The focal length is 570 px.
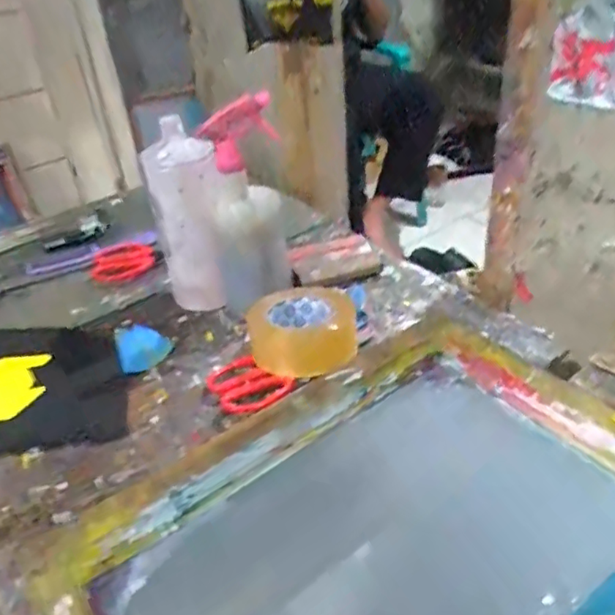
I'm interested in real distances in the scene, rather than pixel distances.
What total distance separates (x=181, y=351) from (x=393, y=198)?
1.60 meters

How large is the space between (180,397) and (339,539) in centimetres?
22.7

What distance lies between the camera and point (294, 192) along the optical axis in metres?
1.06

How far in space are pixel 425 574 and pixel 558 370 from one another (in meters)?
0.27

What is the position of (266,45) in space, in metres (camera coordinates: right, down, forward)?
(-0.066, -0.416, 0.912)

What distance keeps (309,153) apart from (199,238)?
0.43m

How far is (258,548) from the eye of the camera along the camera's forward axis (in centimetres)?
47.8

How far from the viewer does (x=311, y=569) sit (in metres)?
0.48

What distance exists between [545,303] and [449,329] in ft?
0.60

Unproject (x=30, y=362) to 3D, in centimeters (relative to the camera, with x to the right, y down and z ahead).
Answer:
(-32.7, 6.5, 67.9)

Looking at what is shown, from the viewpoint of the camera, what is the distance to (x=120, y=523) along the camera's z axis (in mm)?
439

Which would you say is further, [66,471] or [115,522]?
[66,471]

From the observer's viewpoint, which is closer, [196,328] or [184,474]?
[184,474]

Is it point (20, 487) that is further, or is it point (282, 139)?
point (282, 139)

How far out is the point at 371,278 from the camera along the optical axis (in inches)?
30.90

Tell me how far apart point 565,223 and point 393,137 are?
147.6 cm

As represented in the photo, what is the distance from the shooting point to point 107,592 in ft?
1.38

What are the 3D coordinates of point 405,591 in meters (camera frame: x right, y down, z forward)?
(0.086, 0.250, 0.505)

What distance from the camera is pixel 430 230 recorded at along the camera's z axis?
2287 mm

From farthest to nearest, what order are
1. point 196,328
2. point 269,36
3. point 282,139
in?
1. point 282,139
2. point 269,36
3. point 196,328

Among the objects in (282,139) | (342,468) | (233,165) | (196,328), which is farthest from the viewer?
(282,139)

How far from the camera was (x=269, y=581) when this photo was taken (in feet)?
1.53

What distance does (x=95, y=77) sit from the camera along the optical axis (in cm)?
152.5
